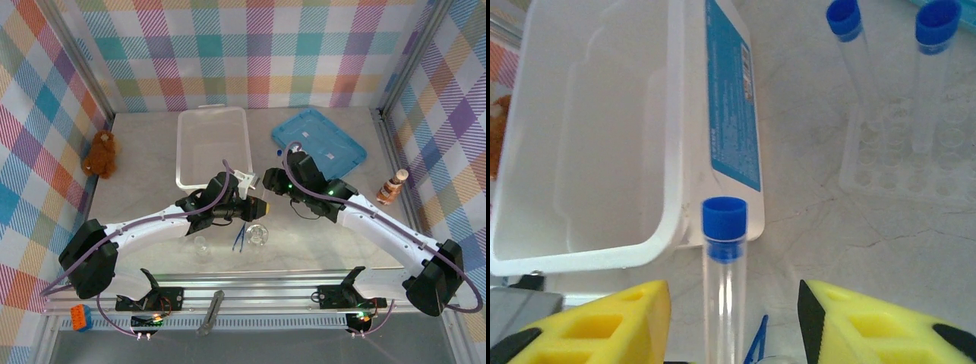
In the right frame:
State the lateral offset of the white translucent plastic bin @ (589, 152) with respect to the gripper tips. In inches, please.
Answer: About 7.0 inches to the left.
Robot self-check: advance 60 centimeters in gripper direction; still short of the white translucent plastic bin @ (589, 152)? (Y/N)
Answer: N
